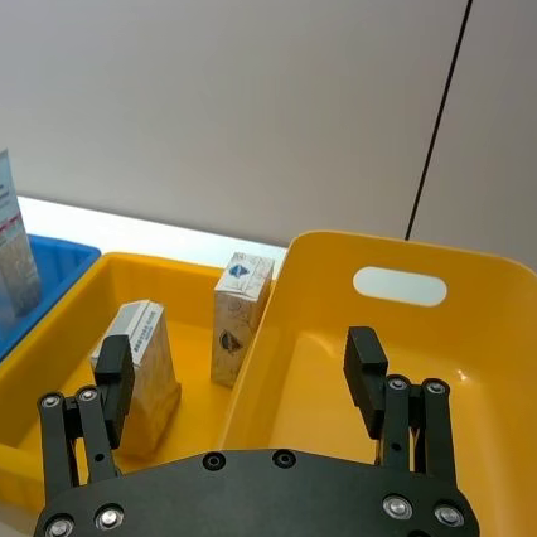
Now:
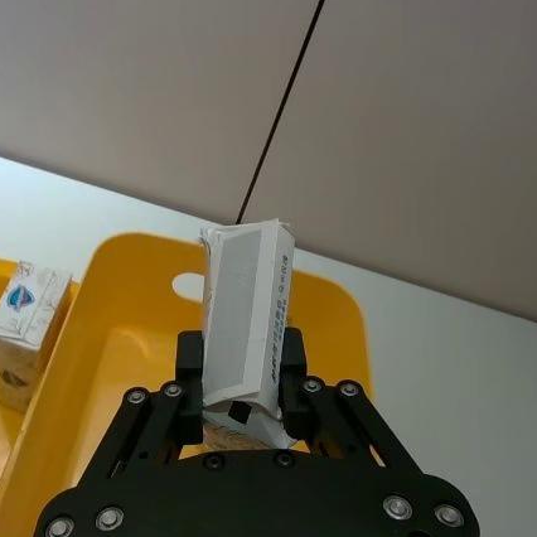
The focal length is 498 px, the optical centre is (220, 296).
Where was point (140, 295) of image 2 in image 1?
[324, 295]
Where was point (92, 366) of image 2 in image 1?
[286, 355]
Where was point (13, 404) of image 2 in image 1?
[224, 377]
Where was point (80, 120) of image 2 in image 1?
[261, 187]
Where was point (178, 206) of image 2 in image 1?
hidden
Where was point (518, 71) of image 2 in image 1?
out of view
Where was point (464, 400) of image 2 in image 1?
out of view
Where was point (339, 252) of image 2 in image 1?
hidden
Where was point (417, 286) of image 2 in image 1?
out of view
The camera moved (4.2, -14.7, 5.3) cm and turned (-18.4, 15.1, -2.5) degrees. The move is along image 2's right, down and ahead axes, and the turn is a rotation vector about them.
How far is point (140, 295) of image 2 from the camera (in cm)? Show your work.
Match in image 1: (324, 295)
Lens distortion: small
With the camera's turn undone = (324, 295) rotated by (18.4, -15.1, 2.5) degrees = (196, 132)
Shift in y = 132 - 295 = -163 px
Pixels from centre = 132 - 296 = -164 px
Depth = (focal length × move down - pixels from centre × move ahead) / shift = (498 × (-14.7) - (-164) × 5.3) / (-163) = (-7320.6 - (-869.2)) / (-163) = -6451.4 / (-163) = 39.6 cm
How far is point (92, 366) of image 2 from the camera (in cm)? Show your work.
Match in image 1: (286, 355)
Lens distortion: small
With the camera's turn undone = (286, 355) rotated by (18.4, -15.1, 2.5) degrees = (154, 192)
Shift in y = 192 - 366 = -174 px
Pixels from centre = 192 - 296 = -104 px
Depth = (focal length × move down - pixels from centre × move ahead) / shift = (498 × (-14.7) - (-104) × 5.3) / (-174) = (-7320.6 - (-551.2)) / (-174) = -6769.4 / (-174) = 38.9 cm
